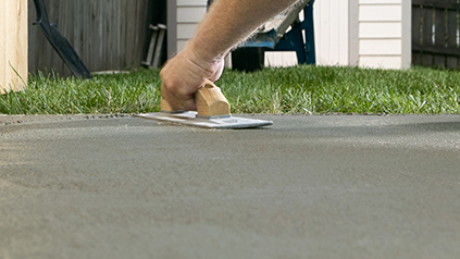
From where the picture was taken, the metal trowel blade is about 7.2 feet away.
The depth of point (81,97) is 8.5 feet.
The distance from the metal trowel blade at (206,120) to point (81,97) is 1.7 feet.
